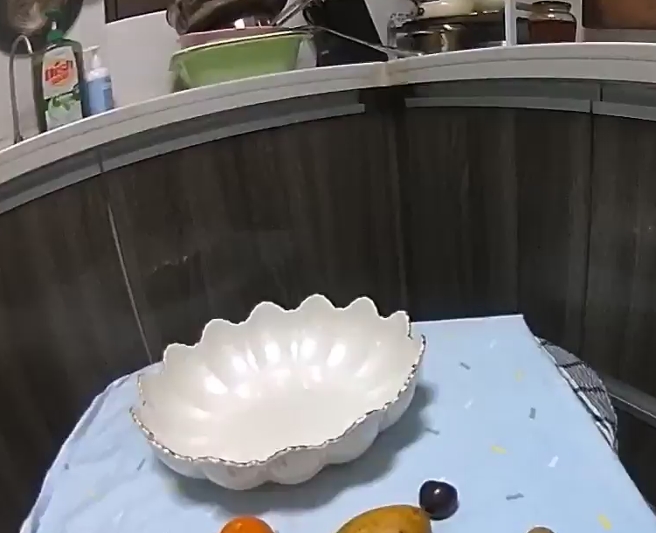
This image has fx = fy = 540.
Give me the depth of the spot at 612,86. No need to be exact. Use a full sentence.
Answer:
Along the camera's viewing axis, the spot at 612,86 is 48 cm out.
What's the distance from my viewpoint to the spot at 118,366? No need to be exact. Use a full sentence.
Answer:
The range from the camera to the spot at 118,366 is 73 cm.
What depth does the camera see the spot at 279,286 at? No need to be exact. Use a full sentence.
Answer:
The spot at 279,286 appears at a camera distance of 83 cm.
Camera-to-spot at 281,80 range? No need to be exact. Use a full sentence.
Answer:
The spot at 281,80 lies at roughly 73 cm from the camera.
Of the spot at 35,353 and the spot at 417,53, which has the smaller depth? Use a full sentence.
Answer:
Looking at the spot at 35,353 and the spot at 417,53, what sits nearer the lens is the spot at 35,353.
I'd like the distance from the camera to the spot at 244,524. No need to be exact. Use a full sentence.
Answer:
In this image, the depth of the spot at 244,524 is roughly 35 cm.
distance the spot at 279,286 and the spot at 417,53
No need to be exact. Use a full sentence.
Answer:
Going straight from the spot at 279,286 to the spot at 417,53 covers 78 cm.
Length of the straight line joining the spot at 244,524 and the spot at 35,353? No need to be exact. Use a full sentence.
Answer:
Between the spot at 244,524 and the spot at 35,353, the distance is 48 cm.
